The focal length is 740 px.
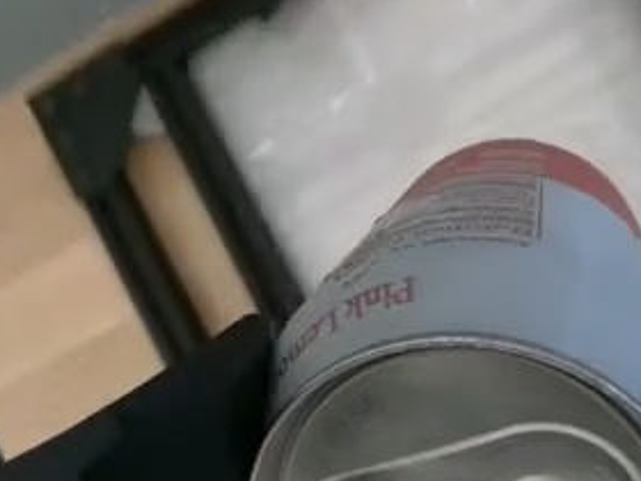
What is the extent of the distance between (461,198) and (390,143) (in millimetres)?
234

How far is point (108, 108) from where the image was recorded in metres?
0.36

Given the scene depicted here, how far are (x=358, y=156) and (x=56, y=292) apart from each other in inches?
6.53

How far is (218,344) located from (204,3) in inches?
10.92

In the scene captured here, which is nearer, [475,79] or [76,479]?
[76,479]

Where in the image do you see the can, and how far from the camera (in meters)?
(491, 475), 0.083 meters

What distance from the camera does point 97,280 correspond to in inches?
14.73

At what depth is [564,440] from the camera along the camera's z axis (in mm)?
79

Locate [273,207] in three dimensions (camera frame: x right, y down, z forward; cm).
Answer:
(-2.2, -1.6, 36.5)

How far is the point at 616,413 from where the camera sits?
7.7cm

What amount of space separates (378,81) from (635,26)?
118mm

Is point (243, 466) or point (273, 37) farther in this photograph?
point (273, 37)

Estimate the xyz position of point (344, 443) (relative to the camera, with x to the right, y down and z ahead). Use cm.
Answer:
(0.3, 2.4, 8.7)

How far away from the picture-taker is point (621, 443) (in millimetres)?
77

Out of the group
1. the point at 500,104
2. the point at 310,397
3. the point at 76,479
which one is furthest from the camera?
the point at 500,104

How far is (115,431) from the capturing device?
0.07m

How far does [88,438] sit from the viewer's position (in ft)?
0.23

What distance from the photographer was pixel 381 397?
0.09 meters
